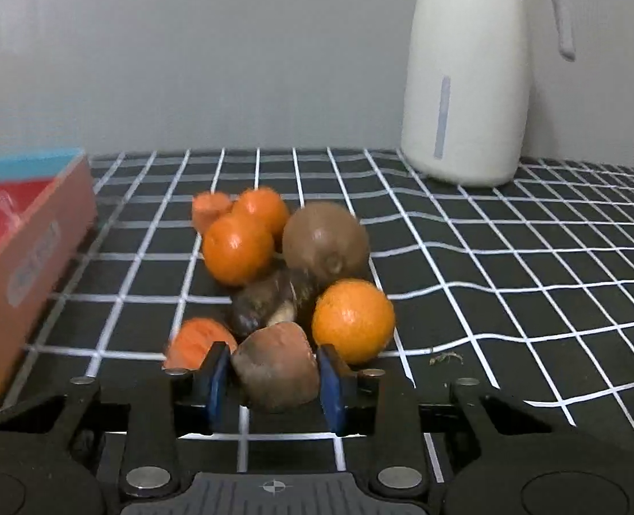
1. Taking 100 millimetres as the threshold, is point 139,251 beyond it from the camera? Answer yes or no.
yes
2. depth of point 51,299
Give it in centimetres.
23.1 centimetres
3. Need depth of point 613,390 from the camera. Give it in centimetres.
18.6 centimetres
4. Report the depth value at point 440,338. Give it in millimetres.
221 millimetres
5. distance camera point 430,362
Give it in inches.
8.1 inches
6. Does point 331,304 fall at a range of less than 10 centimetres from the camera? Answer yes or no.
no
